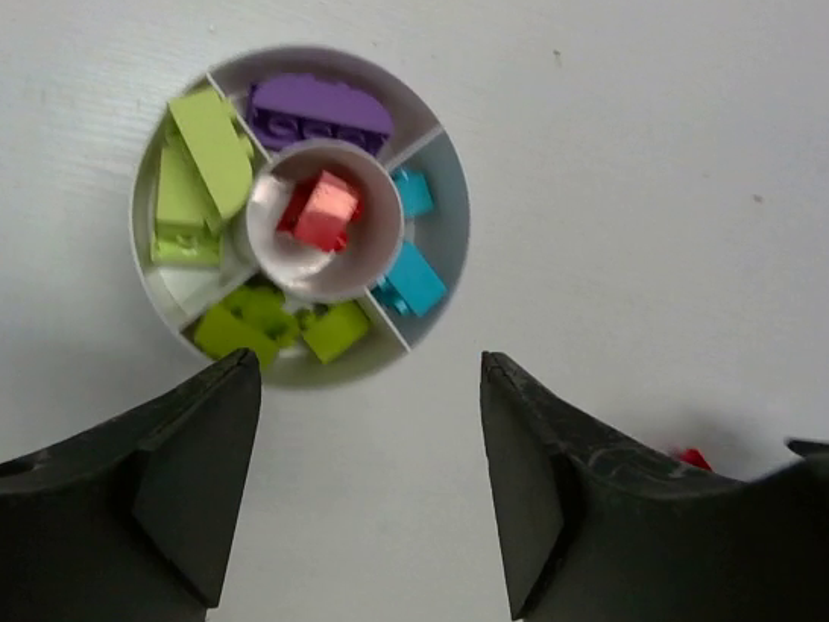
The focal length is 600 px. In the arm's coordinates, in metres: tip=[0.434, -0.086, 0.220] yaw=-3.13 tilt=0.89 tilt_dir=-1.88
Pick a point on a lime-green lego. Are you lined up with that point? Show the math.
Lime-green lego: at (223, 332)
Spot straight below the gripper: (279, 320)
Offset right in the picture ≈ -0.025 m
Offset up in the picture ≈ -0.003 m
Picture right, in the arm's axes = (cos(yaw), sin(yaw)) = (cos(-3.13), sin(-3.13)) = (-1.000, -0.012)
Picture up, in the arm's axes = (-sin(yaw), cos(yaw)) = (0.012, -1.000)
Move = offset right × picture right + offset up × picture up = -0.025 × (-1.000, -0.012) + (-0.003) × (0.012, -1.000) = (0.025, 0.003) m
Goal = tip + move = (0.434, -0.086) + (0.025, 0.003) = (0.459, -0.083) m
Length of the move = √(0.025² + 0.003²) = 0.025 m
Lined up (within 0.02 m)? 0.025 ≥ 0.02, so no
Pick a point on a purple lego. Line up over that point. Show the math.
Purple lego: at (290, 108)
Spot straight below the gripper: (279, 320)
Offset right in the picture ≈ 0.004 m
Offset up in the picture ≈ 0.091 m
Picture right, in the arm's axes = (cos(yaw), sin(yaw)) = (cos(-3.13), sin(-3.13)) = (-1.000, -0.012)
Picture up, in the arm's axes = (-sin(yaw), cos(yaw)) = (0.012, -1.000)
Move = offset right × picture right + offset up × picture up = 0.004 × (-1.000, -0.012) + 0.091 × (0.012, -1.000) = (-0.003, -0.091) m
Goal = tip + move = (0.434, -0.086) + (-0.003, -0.091) = (0.431, -0.177) m
Length of the move = √((-0.003)² + (-0.091)²) = 0.091 m
Lined up to begin with (within 0.02 m)? 0.091 ≥ 0.02, so no
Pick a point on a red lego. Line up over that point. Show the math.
Red lego: at (325, 204)
Spot straight below the gripper: (279, 320)
Offset right in the picture ≈ 0.015 m
Offset up in the picture ≈ 0.050 m
Picture right, in the arm's axes = (cos(yaw), sin(yaw)) = (cos(-3.13), sin(-3.13)) = (-1.000, -0.012)
Picture up, in the arm's axes = (-sin(yaw), cos(yaw)) = (0.012, -1.000)
Move = offset right × picture right + offset up × picture up = 0.015 × (-1.000, -0.012) + 0.050 × (0.012, -1.000) = (-0.014, -0.050) m
Goal = tip + move = (0.434, -0.086) + (-0.014, -0.050) = (0.420, -0.136) m
Length of the move = √((-0.014)² + (-0.050)²) = 0.052 m
Lined up to begin with (within 0.02 m)? 0.052 ≥ 0.02, so no
